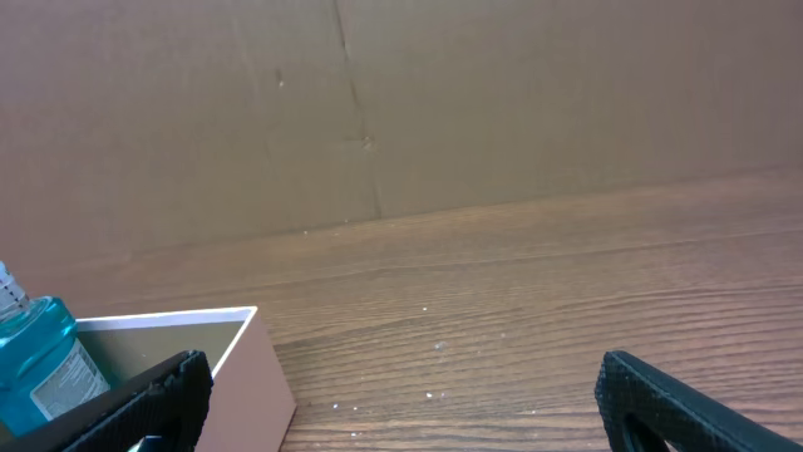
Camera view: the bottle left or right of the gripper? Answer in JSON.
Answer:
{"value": "left"}
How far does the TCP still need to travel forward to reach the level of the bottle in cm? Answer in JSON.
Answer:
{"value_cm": 12.9}
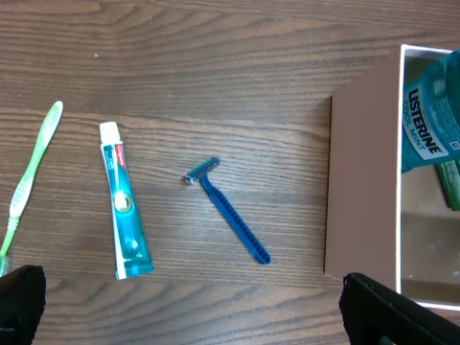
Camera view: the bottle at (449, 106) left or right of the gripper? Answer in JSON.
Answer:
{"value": "right"}
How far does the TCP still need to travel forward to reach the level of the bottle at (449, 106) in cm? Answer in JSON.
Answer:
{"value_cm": 13.5}
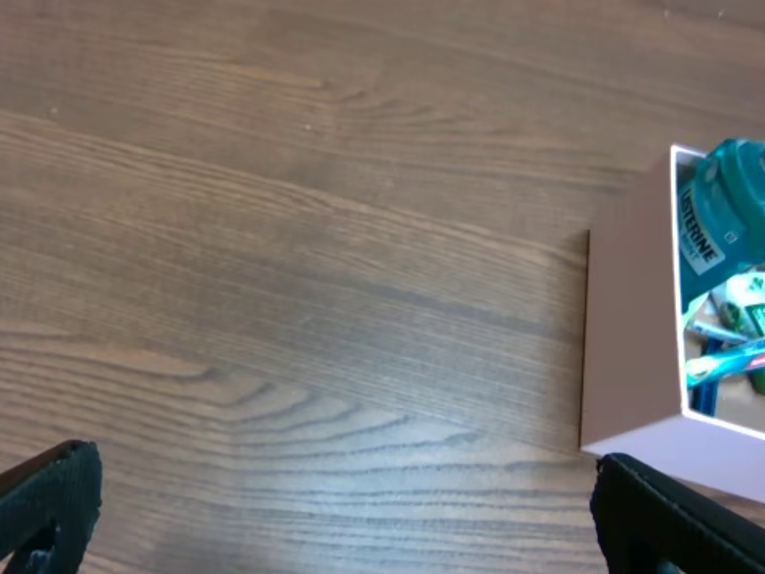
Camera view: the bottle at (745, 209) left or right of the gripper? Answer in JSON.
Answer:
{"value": "right"}
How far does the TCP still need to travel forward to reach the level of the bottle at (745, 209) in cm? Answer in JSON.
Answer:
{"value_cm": 21.3}
